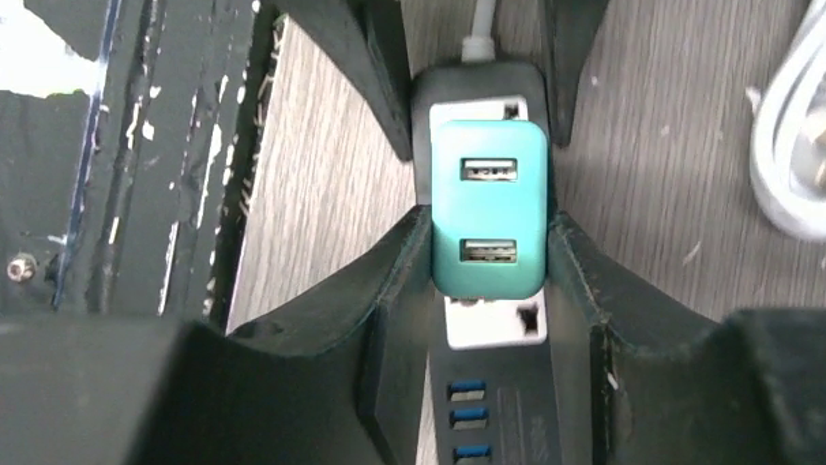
Operator: Which has less clearance from the photo's bottom edge, the teal plug or the white power strip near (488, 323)?
[1] the teal plug
[2] the white power strip
Robot: 2
Operator: Which fits the blank to make this false, farther from or closer to: 'the teal plug is ___ the camera than the white power strip'?
[1] farther from
[2] closer to
Robot: 1
Operator: Imagine walking toward the camera from a point far beyond both objects along its line of sight. Which would you reach second, the teal plug or the white power strip?
[1] the white power strip
[2] the teal plug
Robot: 2
